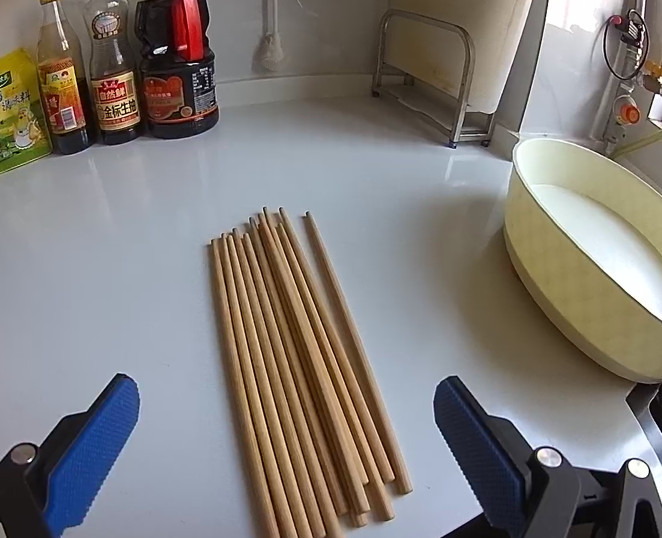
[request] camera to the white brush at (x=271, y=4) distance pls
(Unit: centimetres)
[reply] 44.2 centimetres
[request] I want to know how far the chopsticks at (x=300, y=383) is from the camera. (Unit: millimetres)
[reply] 204 millimetres
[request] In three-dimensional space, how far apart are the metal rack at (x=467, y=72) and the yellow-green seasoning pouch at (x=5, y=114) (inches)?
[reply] 25.1 inches
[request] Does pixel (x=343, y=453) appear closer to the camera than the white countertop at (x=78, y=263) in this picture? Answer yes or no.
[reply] yes
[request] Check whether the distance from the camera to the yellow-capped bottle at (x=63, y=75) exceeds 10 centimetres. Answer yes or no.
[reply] yes
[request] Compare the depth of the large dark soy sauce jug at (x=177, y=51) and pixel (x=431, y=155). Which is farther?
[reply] pixel (x=431, y=155)
